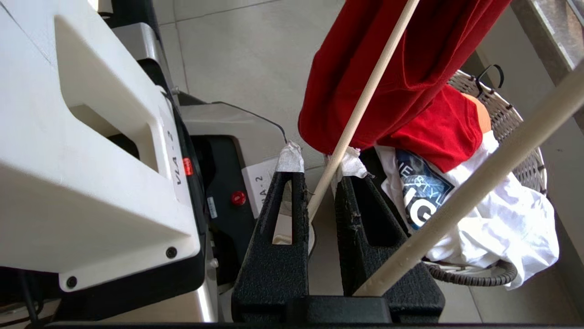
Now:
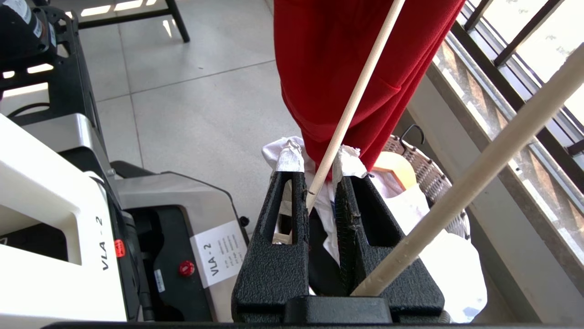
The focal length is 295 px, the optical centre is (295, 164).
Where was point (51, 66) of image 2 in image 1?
out of view
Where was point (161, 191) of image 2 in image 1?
[214, 121]
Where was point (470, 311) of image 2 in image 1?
[536, 267]
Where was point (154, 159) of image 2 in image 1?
[201, 92]
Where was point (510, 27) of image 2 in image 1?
out of view
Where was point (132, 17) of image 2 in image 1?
out of view
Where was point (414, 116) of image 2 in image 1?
[484, 60]
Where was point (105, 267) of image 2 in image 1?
[178, 181]
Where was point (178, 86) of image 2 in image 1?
[224, 15]
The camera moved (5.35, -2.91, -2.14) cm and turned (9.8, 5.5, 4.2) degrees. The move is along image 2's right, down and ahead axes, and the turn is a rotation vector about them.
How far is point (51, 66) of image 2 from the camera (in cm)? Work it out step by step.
Same point in image 1: out of view, so can't triangulate
Estimated depth ≈ 41.3 cm
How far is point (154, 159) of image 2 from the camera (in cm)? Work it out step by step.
Same point in image 1: (201, 92)
Lens distortion: small
Without the rotation = (201, 92) rotated by (-9.8, -5.5, -4.2) degrees = (168, 150)
Disparity in x = 168 - 154 = 14 px
Pixels from centre = 168 - 295 = -127 px
Depth = (focal length · move right - pixels from centre · move ahead) / disparity = (295 · 5.35 - (-127) · (-2.14)) / 14 = (1578.25 - 271.78) / 14 = 1306.47 / 14 = 93.3 cm
